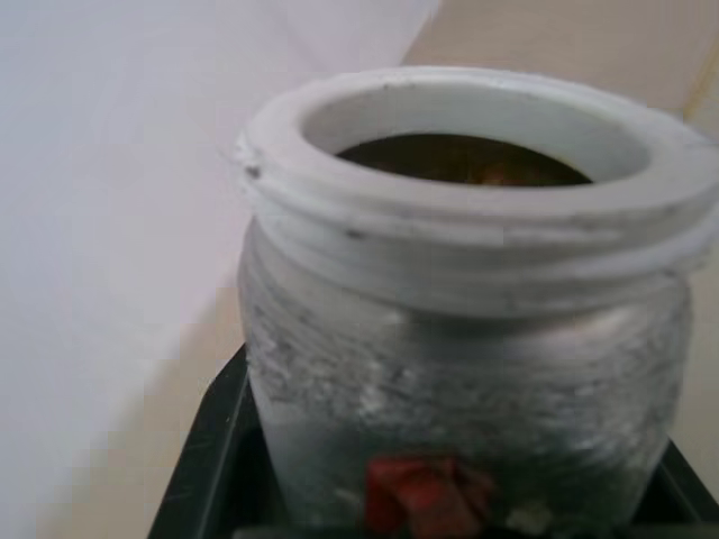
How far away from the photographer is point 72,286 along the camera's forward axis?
462mm

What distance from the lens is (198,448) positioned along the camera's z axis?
61mm

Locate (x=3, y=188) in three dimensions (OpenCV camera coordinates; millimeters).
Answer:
(-345, -80, 420)

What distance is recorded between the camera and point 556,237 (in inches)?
4.28

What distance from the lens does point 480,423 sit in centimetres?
5.5

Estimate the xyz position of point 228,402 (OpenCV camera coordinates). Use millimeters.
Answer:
(-19, 19, 63)

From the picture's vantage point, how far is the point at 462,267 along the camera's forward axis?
0.356ft

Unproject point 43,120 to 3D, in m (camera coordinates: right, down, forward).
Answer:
(-0.309, -0.147, 0.424)

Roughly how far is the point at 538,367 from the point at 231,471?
0.046 meters

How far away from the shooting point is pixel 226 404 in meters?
0.063

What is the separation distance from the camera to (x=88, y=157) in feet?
1.474

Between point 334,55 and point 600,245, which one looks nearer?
point 600,245

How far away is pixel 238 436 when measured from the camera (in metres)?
0.063

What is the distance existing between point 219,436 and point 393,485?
0.025 m

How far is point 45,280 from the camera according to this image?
1.472 feet

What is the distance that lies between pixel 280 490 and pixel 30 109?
0.502 m

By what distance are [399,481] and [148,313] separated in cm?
51.1

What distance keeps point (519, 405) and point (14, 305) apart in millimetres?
533

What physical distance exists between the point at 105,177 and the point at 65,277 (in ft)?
0.370
